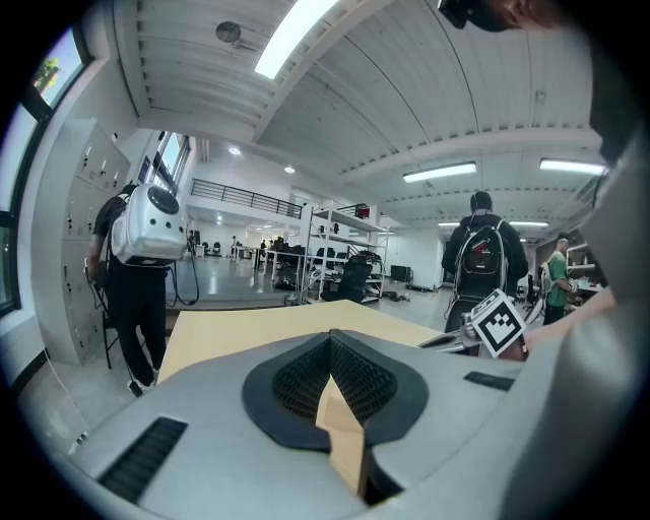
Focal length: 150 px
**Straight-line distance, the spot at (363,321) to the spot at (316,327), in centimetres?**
26.5 centimetres.

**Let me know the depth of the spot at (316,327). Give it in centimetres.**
61.9 centimetres.

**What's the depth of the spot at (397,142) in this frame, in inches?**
70.8 inches.

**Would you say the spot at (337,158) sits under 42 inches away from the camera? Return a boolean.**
False

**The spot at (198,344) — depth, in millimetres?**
338 millimetres.

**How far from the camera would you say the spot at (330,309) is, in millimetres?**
871 millimetres.

